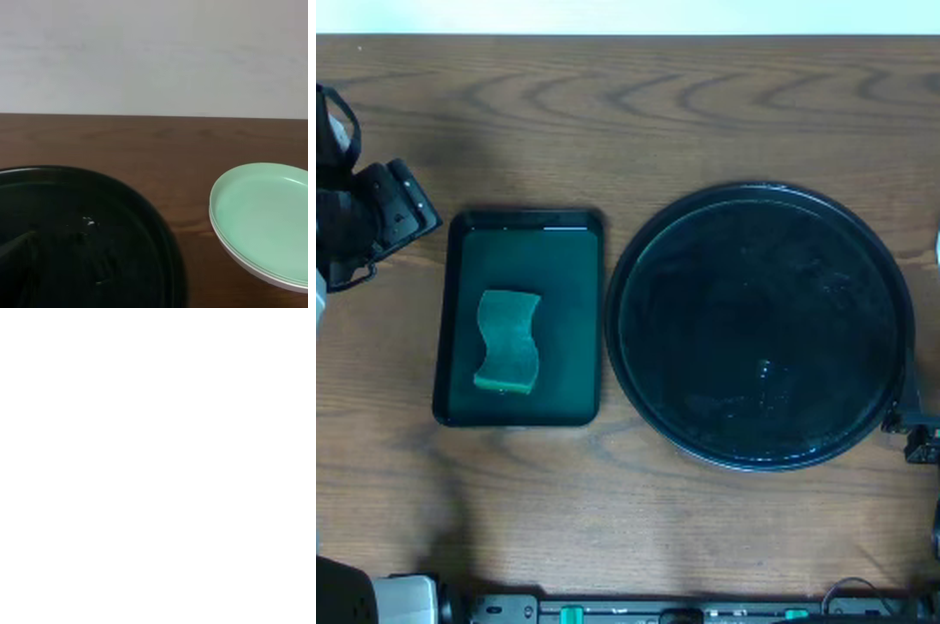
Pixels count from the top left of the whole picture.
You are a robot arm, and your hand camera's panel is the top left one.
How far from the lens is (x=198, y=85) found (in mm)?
573

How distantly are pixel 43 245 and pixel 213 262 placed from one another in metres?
0.182

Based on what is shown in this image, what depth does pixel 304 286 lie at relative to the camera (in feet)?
0.790

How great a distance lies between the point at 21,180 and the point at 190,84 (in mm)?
361

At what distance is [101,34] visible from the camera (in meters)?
0.525

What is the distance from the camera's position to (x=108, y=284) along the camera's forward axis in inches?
10.41

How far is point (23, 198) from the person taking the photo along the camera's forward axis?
14.58 inches

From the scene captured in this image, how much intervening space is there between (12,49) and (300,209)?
56.6 cm

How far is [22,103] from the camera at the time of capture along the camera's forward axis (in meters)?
0.601

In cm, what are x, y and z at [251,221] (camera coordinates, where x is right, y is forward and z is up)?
(11.8, 32.7, -8.1)

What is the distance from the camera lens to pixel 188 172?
0.430m

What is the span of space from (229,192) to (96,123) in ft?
1.092

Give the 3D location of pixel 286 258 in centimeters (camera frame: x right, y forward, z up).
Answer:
(14.1, 28.3, -11.1)

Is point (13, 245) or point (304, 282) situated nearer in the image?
point (13, 245)

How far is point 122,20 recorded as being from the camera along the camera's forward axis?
0.511 m

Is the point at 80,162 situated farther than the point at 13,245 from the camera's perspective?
Yes

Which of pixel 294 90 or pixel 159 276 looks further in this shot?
pixel 294 90
